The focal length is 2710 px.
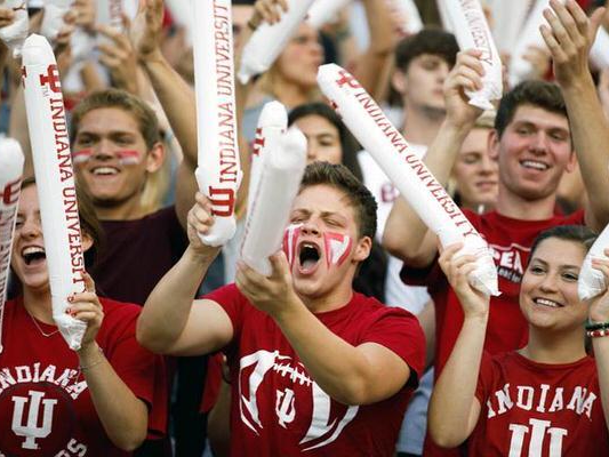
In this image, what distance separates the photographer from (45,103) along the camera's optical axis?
8114 millimetres

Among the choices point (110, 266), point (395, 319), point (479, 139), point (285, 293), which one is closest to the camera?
point (285, 293)

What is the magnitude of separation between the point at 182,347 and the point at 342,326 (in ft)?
1.90

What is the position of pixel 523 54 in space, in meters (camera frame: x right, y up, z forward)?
(1.12, 0.89, 13.83)

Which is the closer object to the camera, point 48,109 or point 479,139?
point 48,109

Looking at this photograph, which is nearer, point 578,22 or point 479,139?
point 578,22

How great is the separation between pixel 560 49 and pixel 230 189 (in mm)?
2102

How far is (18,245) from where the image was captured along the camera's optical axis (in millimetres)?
9215

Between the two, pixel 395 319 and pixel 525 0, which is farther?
pixel 525 0

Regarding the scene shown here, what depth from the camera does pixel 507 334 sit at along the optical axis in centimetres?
986

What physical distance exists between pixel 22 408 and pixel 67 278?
889 mm

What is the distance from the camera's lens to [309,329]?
305 inches

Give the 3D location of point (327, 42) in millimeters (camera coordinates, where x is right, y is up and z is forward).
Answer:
(150, 1219, 17813)

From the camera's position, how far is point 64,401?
889 centimetres

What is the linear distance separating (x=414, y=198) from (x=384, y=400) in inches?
26.3

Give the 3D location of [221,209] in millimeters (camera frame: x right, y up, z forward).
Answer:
(-234, 53, 7612)

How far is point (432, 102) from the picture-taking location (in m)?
13.7

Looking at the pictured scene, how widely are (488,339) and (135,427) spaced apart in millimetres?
1737

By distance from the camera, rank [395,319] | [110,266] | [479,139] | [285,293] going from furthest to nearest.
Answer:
[479,139], [110,266], [395,319], [285,293]

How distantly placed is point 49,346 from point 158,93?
1.33 m

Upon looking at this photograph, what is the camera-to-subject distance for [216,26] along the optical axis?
819 cm

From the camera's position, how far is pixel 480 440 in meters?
8.86

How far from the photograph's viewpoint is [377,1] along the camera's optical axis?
15.6m
